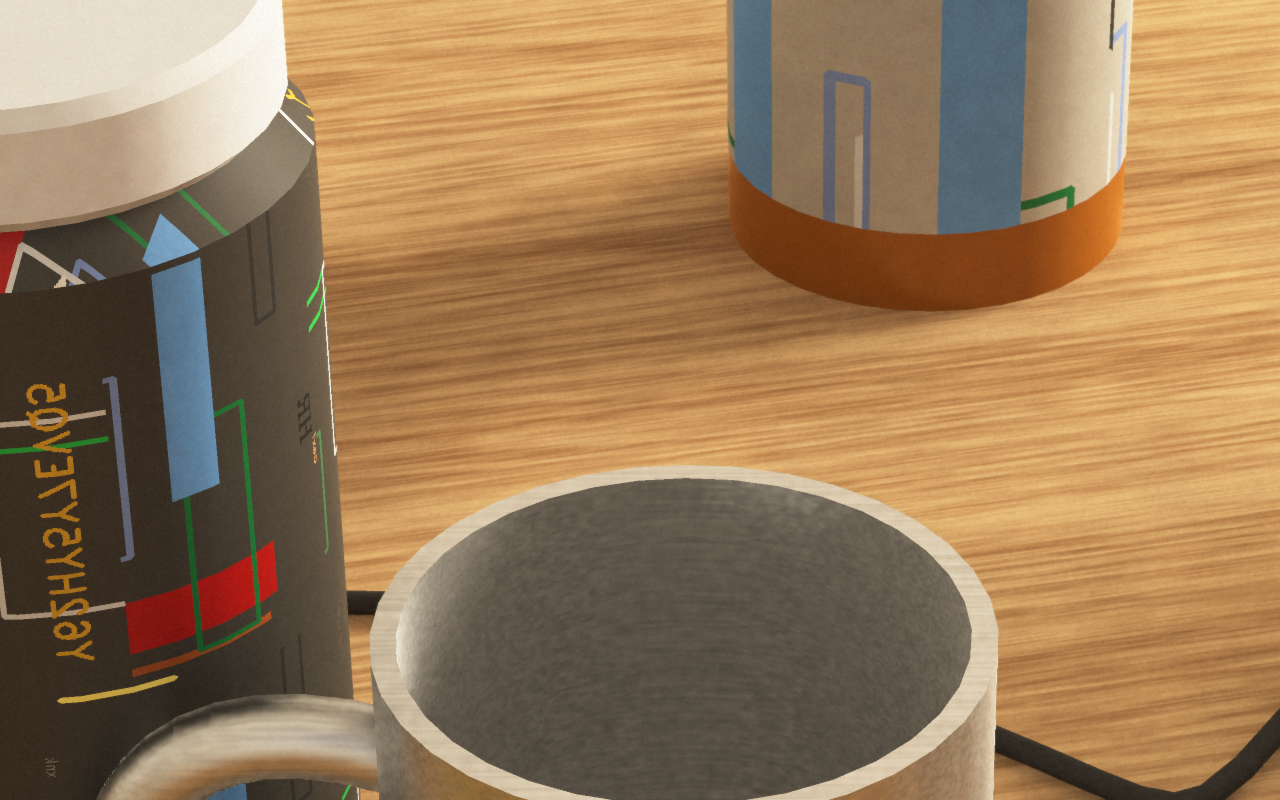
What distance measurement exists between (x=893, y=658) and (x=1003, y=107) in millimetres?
203

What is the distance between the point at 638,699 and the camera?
0.500 meters

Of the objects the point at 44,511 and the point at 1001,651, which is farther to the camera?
the point at 1001,651

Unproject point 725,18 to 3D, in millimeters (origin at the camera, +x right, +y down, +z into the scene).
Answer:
(17, -75, 786)

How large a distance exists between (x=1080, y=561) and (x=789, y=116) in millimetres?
103

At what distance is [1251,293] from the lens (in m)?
0.689

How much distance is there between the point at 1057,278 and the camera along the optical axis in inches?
27.20

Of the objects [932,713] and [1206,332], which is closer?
[932,713]

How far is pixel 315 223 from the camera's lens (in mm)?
472

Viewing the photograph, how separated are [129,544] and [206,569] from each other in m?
0.011

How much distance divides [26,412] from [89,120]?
35 mm

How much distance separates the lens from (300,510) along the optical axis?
1.573ft

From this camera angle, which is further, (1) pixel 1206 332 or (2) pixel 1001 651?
(1) pixel 1206 332

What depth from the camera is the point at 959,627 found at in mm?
464

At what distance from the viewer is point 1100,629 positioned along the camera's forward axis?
603 millimetres

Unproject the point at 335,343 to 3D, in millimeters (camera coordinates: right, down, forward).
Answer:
(-52, -10, 681)

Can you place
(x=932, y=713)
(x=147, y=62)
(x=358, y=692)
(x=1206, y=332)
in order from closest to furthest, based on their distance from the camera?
(x=147, y=62) → (x=932, y=713) → (x=358, y=692) → (x=1206, y=332)

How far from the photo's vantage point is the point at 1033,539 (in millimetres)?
625

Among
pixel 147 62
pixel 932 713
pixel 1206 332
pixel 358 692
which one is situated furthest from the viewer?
pixel 1206 332

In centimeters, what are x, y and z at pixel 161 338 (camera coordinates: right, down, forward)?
(-5.4, -0.7, 45.0)

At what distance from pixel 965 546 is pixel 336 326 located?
12.5 cm

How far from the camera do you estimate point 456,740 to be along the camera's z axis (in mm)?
486

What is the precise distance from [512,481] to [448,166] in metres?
0.109
